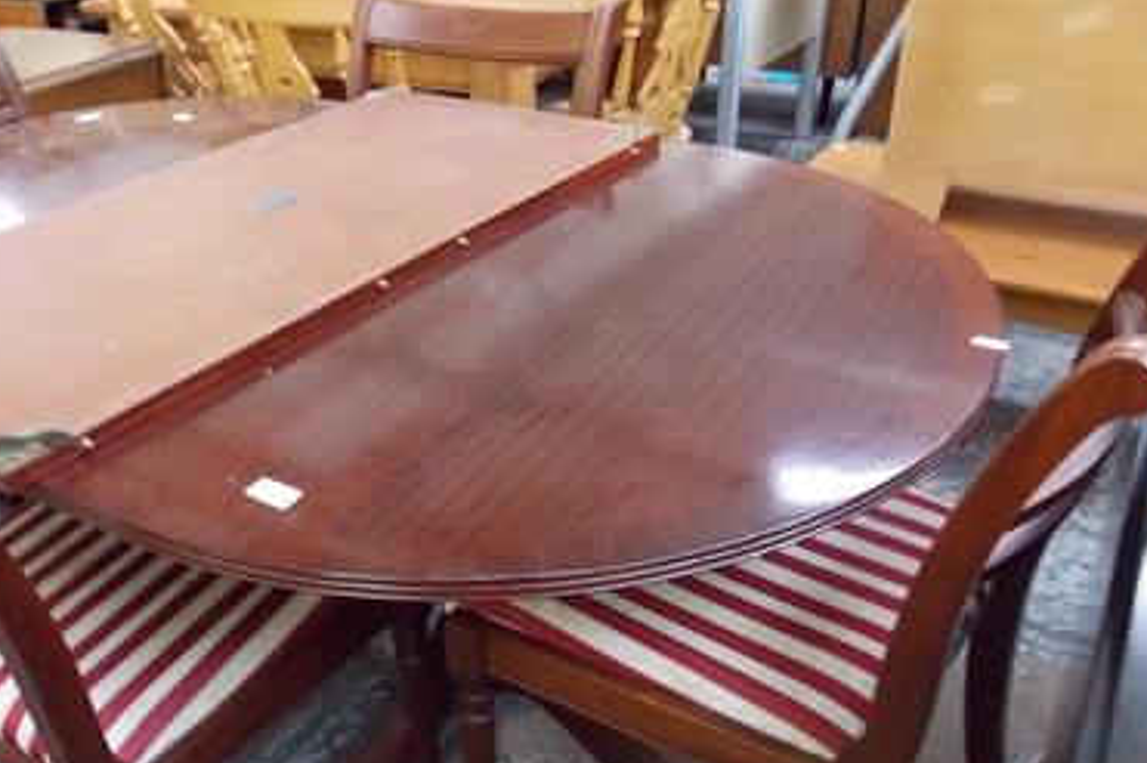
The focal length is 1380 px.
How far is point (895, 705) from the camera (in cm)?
124.6
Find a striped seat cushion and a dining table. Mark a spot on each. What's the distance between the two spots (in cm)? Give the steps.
Striped seat cushion: pixel (762, 625), depth ≈ 142.0 cm
Dining table: pixel (406, 381), depth ≈ 136.5 cm
Offset across the image ≈ 44.1 cm
Depth offset = 142.0 − 136.5 = 5.5 cm
Straight-line distance = √(offset across the image² + depth offset²) = √(44.1² + 5.5²) = 44.4 cm
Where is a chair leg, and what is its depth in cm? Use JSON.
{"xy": [993, 690], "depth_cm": 170.0}
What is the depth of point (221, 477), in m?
1.243
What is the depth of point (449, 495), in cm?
121.1
